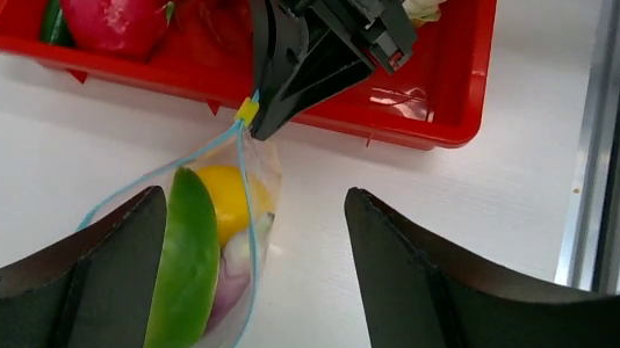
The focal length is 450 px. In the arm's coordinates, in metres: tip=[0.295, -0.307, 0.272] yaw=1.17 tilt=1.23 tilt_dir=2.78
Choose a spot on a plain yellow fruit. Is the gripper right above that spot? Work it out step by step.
Plain yellow fruit: at (223, 180)
Going straight down, the gripper lands at: (291, 271)
Error right in the image ≈ -0.044 m
Error up in the image ≈ 0.056 m
Image right, in the arm's axes = (cos(yaw), sin(yaw)) = (cos(1.17), sin(1.17)) = (0.390, 0.921)
Image up, in the arm's axes = (-sin(yaw), cos(yaw)) = (-0.921, 0.390)
Move = error right × image right + error up × image up = -0.044 × (0.390, 0.921) + 0.056 × (-0.921, 0.390) = (-0.069, -0.019) m
New position = tip + move = (0.295, -0.307) + (-0.069, -0.019) = (0.226, -0.326) m
Length of the move = √((-0.069)² + (-0.019)²) = 0.072 m
Lined up (within 0.02 m)? 0.072 ≥ 0.02, so no
